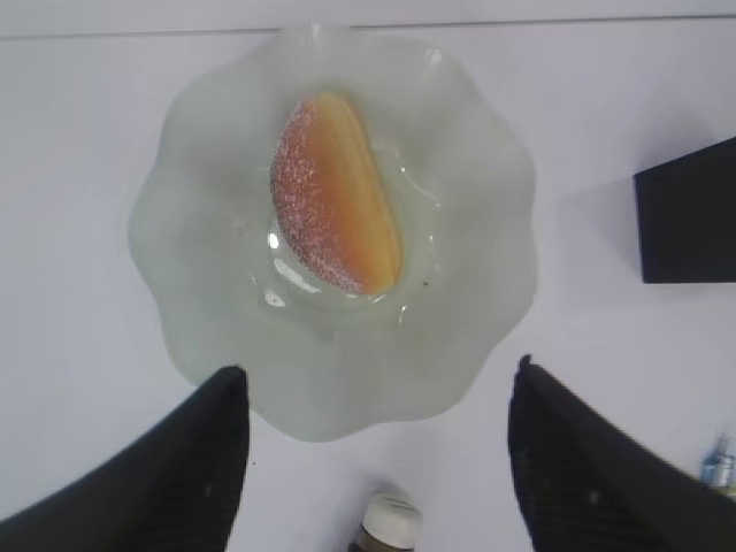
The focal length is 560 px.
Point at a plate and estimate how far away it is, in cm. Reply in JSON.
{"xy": [338, 362], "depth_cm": 33.9}
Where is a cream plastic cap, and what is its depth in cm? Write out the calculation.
Location: (392, 520)
Endpoints: (365, 512), (419, 530)
Size in the image = √((419 - 365)² + (530 - 512)²) = 57 px
Real size ≈ 3.1 cm
Depth = focal length · real size / size in the image = 560 · 3.1 / 57 = 30.5 cm
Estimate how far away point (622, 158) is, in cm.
37.1
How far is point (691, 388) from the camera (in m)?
0.369
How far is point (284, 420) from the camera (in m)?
0.322
